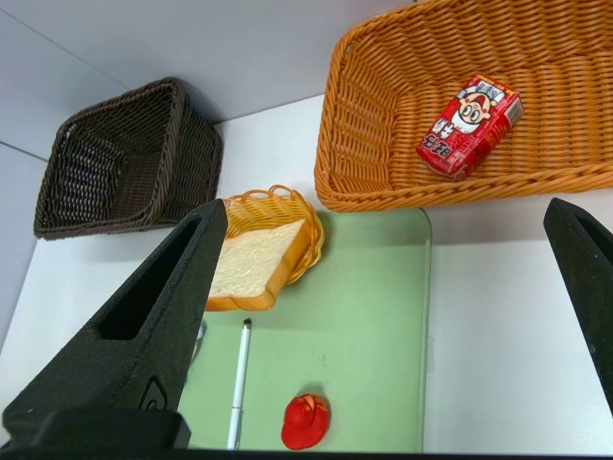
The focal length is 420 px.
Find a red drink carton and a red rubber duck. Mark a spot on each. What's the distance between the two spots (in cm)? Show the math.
Red drink carton: at (477, 119), depth ≈ 35.9 cm
Red rubber duck: at (306, 425), depth ≈ 36.3 cm
Difference in the image plane ≈ 30.4 cm
Depth difference = 36.3 − 35.9 = 0.4 cm
Distance = √(difference in the image plane² + depth difference²) = √(30.4² + 0.4²) = 30.4 cm
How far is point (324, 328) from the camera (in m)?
0.421
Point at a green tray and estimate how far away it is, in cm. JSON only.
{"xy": [340, 336], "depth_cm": 40.9}
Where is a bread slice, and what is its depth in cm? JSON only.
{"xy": [260, 254], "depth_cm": 41.4}
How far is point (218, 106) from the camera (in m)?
0.583
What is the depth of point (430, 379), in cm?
35.5
